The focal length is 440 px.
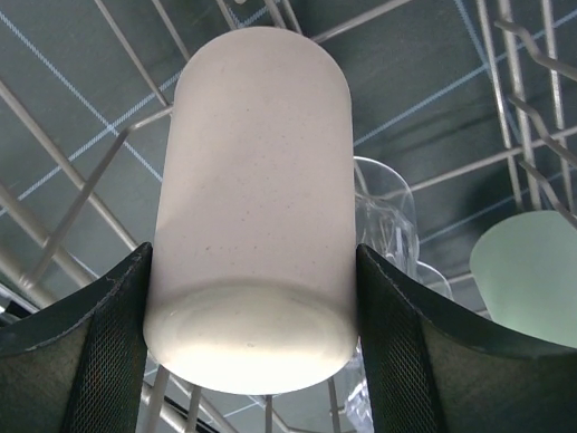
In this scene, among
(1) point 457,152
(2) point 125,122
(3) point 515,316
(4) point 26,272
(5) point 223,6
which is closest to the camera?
(4) point 26,272

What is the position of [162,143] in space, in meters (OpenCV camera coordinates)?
(-0.085, -0.049, 0.290)

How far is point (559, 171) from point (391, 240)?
0.175 m

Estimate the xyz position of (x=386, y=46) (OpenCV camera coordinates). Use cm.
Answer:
(5.8, -10.1, 26.0)

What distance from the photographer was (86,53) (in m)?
0.254

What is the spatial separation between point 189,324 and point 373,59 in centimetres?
21.0

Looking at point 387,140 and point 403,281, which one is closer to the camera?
point 403,281

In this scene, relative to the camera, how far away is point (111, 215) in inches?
8.22

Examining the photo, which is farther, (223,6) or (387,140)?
(387,140)

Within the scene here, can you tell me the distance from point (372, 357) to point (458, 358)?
0.180ft

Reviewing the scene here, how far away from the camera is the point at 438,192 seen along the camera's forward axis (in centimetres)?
32.2

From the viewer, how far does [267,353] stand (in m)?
0.123

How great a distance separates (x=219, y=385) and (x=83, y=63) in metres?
0.217

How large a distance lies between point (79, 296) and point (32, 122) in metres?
0.117

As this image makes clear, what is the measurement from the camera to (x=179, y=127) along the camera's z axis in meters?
0.146

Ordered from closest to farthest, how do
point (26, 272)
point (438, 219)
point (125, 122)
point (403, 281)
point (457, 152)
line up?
1. point (403, 281)
2. point (26, 272)
3. point (125, 122)
4. point (457, 152)
5. point (438, 219)

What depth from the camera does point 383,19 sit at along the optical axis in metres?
0.251

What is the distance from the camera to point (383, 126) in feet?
0.951

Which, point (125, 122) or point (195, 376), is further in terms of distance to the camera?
point (125, 122)

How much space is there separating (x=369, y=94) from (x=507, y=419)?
241 mm

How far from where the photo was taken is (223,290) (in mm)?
105

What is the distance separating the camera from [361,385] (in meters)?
0.247

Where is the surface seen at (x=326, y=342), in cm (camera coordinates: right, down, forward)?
(1.0, 3.4, 12.1)
